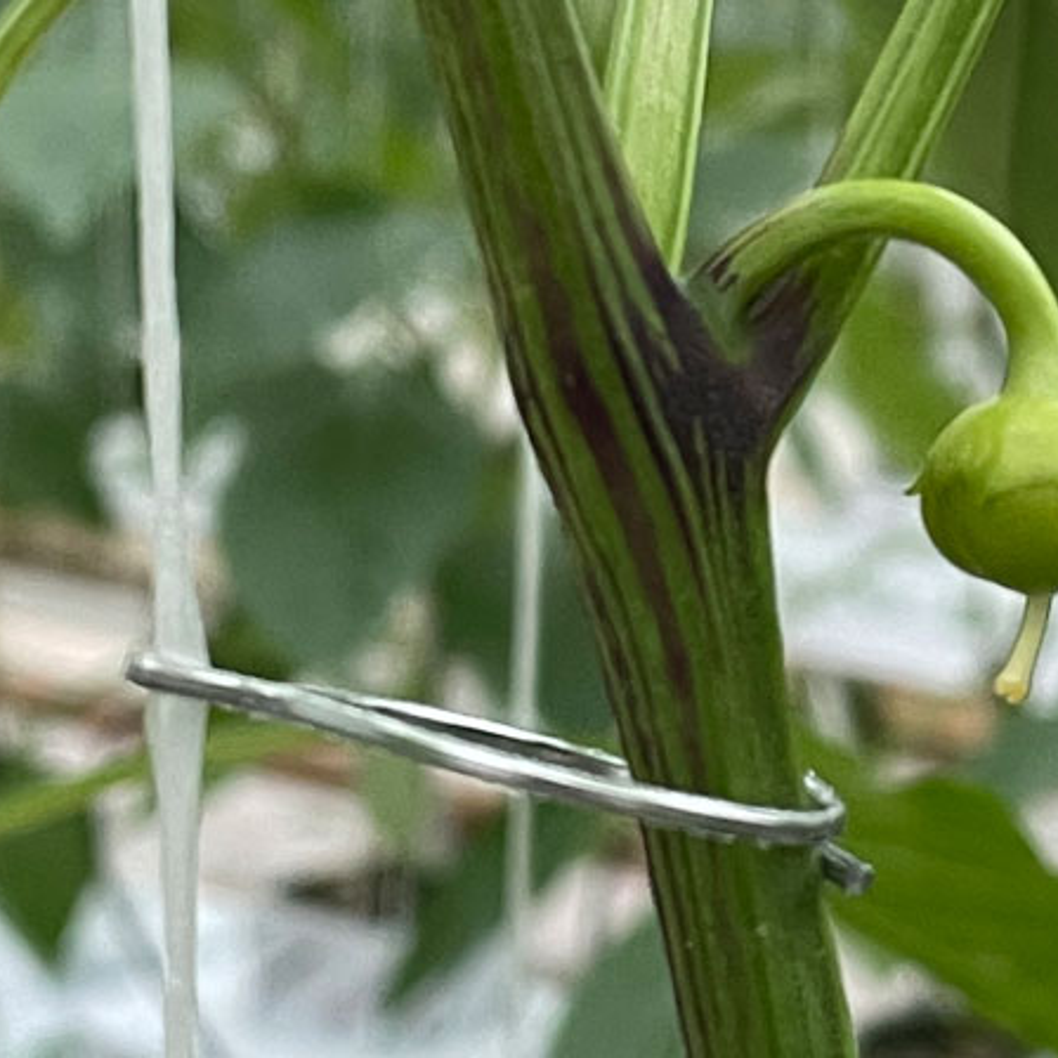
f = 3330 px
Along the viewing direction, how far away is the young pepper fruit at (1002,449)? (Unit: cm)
18.7 cm
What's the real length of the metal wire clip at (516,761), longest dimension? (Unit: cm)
4.9 cm
